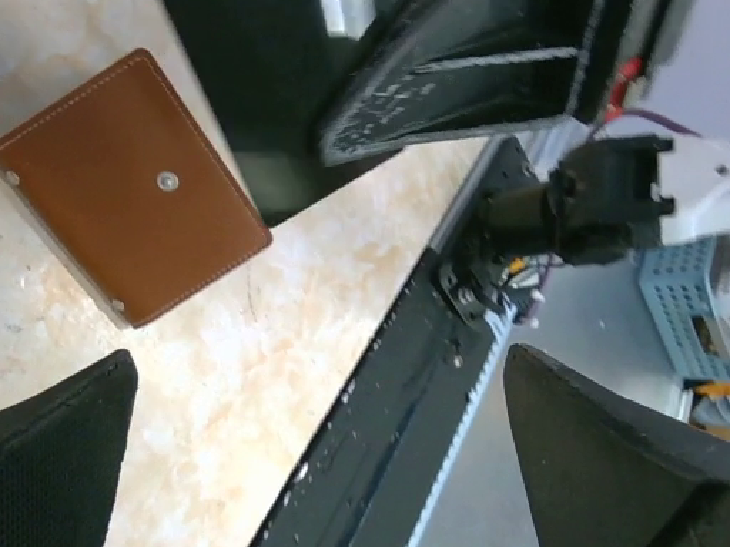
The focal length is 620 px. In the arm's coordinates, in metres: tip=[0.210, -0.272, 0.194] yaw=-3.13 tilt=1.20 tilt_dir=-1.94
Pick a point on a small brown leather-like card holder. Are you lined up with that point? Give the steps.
Small brown leather-like card holder: at (119, 174)
Going straight down, the gripper lands at: (51, 373)
Gap right in the image ≈ 0.008 m
Gap up in the image ≈ 0.086 m
Image right, in the arm's axes = (cos(yaw), sin(yaw)) = (cos(-3.13), sin(-3.13)) = (-1.000, -0.012)
Image up, in the arm's axes = (-sin(yaw), cos(yaw)) = (0.012, -1.000)
Move = gap right × image right + gap up × image up = 0.008 × (-1.000, -0.012) + 0.086 × (0.012, -1.000) = (-0.007, -0.086) m
New position = tip + move = (0.210, -0.272) + (-0.007, -0.086) = (0.203, -0.358) m
Length of the move = √((-0.007)² + (-0.086)²) = 0.086 m
Lined up (within 0.02 m)? 0.086 ≥ 0.02, so no
